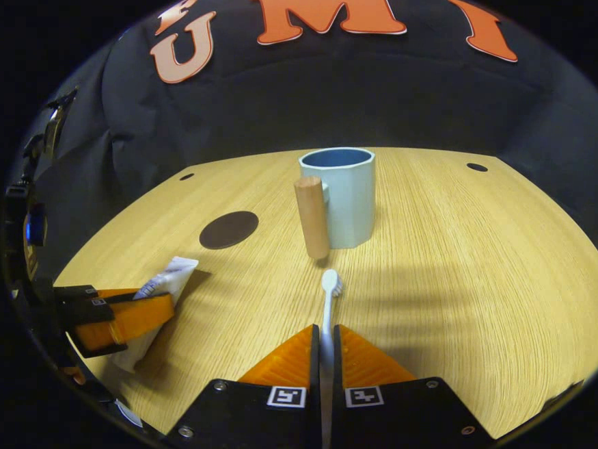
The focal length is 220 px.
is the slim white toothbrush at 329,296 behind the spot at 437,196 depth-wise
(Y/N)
N
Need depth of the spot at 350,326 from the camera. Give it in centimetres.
about 16.0 centimeters
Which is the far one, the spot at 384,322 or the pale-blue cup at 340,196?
the pale-blue cup at 340,196
